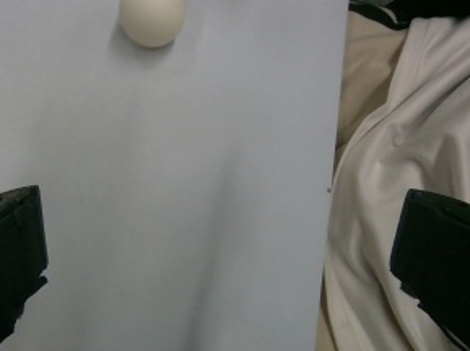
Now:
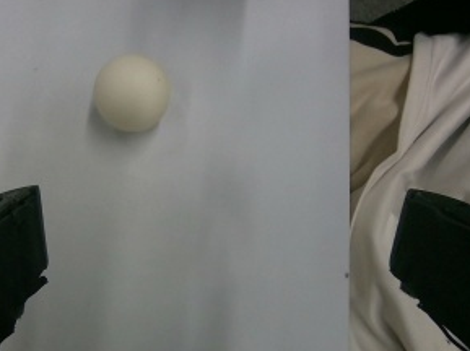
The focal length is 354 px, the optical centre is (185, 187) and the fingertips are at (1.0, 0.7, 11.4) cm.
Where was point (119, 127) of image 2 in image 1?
[137, 40]
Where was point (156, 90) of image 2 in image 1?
[174, 6]
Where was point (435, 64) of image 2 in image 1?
[428, 38]
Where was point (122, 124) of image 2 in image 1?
[140, 37]
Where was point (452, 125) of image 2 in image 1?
[442, 86]
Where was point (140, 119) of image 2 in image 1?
[157, 34]
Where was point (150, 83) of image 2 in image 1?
out of view
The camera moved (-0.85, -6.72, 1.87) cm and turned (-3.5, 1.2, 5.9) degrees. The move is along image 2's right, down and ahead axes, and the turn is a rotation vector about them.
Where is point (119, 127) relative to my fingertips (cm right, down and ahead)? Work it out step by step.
In image 1: (137, 40)
Lens distortion: small
Without the rotation = (137, 40) rotated by (3.5, -1.2, -5.9) degrees = (112, 20)
Parallax in y = 20 - 127 = -107 px
Pixels from centre = 20 - 187 = -167 px
Depth = (focal length * move down - pixels from centre * move ahead) / parallax = (354 * (-6.72) - (-167) * 1.87) / (-107) = (-2378.88 - (-312.29)) / (-107) = -2066.59 / (-107) = 19.3 cm
Right of the camera = (x - centre x) * depth / focal length = (119 - 185) * 19.3 / 354 = -3.6 cm
Down from the camera = (y - centre y) * depth / focal length = (127 - 187) * 19.3 / 354 = -3.3 cm
Offset = (right, down, depth) - fingertips = (-3.6, -3.3, 19.3) - (1.0, 0.7, 11.4) = (-4.6, -4.0, 7.9) cm
Would closing now pinch that exact spot? no
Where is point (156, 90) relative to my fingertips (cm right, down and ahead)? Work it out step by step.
In image 1: (174, 6)
Lens distortion: small
Without the rotation = (174, 6) rotated by (3.5, -1.2, -5.9) degrees = (146, -20)
Parallax in y = -20 - 90 = -110 px
Pixels from centre = -20 - 187 = -207 px
Depth = (focal length * move down - pixels from centre * move ahead) / parallax = (354 * (-6.72) - (-207) * 1.87) / (-110) = (-2378.88 - (-387.09)) / (-110) = -1991.79 / (-110) = 18.1 cm
Right of the camera = (x - centre x) * depth / focal length = (156 - 185) * 18.1 / 354 = -1.5 cm
Down from the camera = (y - centre y) * depth / focal length = (90 - 187) * 18.1 / 354 = -5.0 cm
Offset = (right, down, depth) - fingertips = (-1.5, -5.0, 18.1) - (1.0, 0.7, 11.4) = (-2.5, -5.7, 6.7) cm
Would closing now pinch that exact spot? no
